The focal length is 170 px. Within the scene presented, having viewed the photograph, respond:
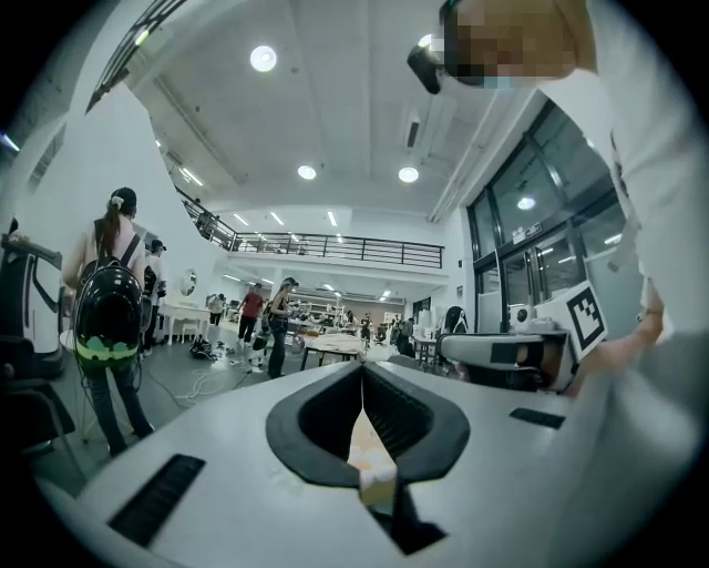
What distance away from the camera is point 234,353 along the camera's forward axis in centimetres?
280.9

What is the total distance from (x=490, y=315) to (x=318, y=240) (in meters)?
5.45

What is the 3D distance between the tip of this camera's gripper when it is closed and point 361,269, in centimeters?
486.3

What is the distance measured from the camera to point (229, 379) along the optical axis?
1.78 m

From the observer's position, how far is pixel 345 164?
488.1 centimetres

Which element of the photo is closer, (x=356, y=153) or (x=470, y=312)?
(x=470, y=312)

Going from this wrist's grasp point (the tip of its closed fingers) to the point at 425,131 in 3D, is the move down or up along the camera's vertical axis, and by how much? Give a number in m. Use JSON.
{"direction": "up", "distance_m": 3.388}

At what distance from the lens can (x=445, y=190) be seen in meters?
3.97

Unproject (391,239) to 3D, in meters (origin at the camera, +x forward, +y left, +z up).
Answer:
(5.389, -1.104, 1.416)

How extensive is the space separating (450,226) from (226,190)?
9262 millimetres

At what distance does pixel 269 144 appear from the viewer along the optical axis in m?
4.09

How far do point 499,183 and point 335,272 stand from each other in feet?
16.04

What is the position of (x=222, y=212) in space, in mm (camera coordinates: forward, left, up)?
(6037, 6153, 3143)

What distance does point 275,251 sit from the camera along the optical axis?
576.5cm

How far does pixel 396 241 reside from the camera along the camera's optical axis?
5.26 meters

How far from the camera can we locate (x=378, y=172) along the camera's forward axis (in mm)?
4990

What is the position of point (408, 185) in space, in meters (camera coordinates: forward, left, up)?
(5.134, -1.702, 3.273)

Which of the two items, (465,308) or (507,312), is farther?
(465,308)

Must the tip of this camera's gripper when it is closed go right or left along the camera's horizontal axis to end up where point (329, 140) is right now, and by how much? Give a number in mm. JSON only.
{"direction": "left", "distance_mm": 849}

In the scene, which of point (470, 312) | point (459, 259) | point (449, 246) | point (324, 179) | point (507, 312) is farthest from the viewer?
point (324, 179)

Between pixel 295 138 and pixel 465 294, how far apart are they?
6.44 metres

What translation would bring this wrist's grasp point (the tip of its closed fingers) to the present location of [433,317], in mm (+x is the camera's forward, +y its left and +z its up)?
(4490, -2196, -1000)

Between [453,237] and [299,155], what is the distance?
552.1cm

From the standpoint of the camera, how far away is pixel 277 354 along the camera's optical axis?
2496 millimetres

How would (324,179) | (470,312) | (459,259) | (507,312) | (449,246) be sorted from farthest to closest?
(324,179)
(449,246)
(459,259)
(470,312)
(507,312)

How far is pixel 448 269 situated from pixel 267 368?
17.212 ft

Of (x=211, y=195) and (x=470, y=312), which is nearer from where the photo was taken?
(x=470, y=312)
